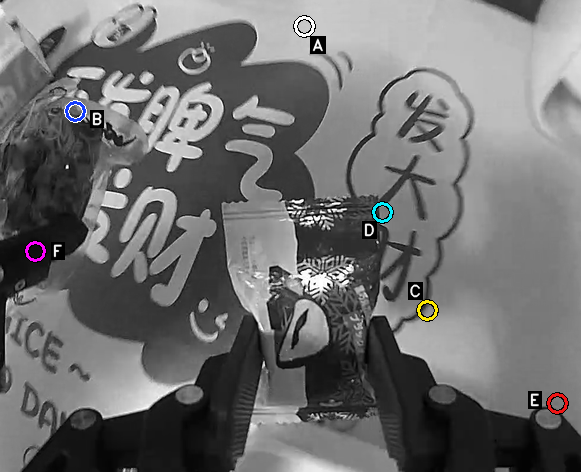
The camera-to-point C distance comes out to 9 in.
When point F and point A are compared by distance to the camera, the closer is point F.
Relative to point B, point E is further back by 3 in.
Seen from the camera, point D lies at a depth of 10 in.
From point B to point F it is 2 in.
